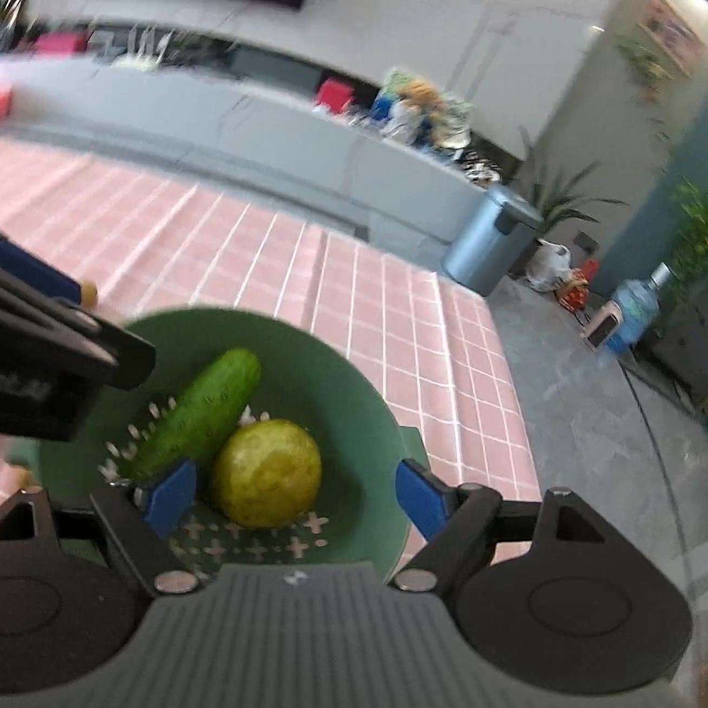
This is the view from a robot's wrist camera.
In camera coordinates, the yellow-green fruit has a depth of eight inches.
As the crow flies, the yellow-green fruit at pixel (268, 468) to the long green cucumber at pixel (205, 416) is two inches.
